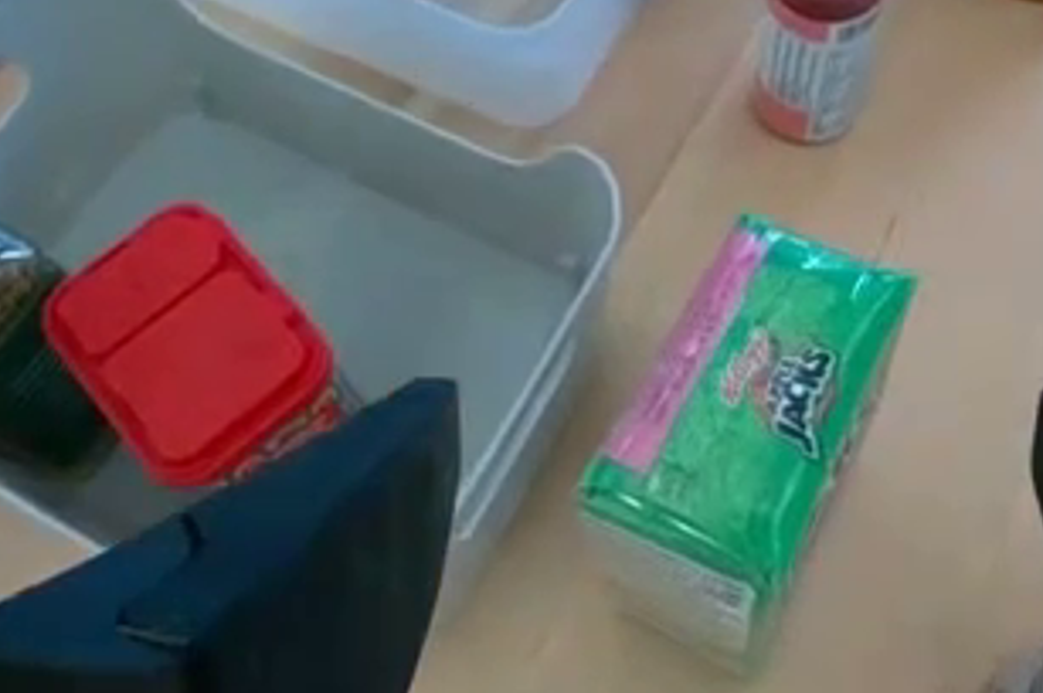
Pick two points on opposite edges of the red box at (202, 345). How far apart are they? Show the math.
Physical size: about 4.7 cm
Opposite edges: (106, 418), (280, 287)
Size in pixels = sqrt((280 - 106)^2 + (418 - 287)^2) = 218 px
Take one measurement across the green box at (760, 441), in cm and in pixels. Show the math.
Physical size: about 3.8 cm
Opposite edges: (644, 390), (833, 474)
Size in pixels = sqrt((833 - 644)^2 + (474 - 390)^2) = 207 px
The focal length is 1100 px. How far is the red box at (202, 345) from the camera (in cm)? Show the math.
Depth = focal length * physical size / size in pixels = 1100 * 4.7 / 218 = 23.7 cm
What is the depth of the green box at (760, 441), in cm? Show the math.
Depth = focal length * physical size / size in pixels = 1100 * 3.8 / 207 = 20.2 cm
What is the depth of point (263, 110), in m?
0.356
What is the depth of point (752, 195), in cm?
36.5
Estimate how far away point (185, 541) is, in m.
0.071
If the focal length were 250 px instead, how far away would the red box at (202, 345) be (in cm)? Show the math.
Depth = focal length * physical size / size in pixels = 250 * 4.7 / 218 = 5.4 cm
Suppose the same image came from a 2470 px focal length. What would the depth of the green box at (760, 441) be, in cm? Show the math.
Depth = focal length * physical size / size in pixels = 2470 * 3.8 / 207 = 45.3 cm
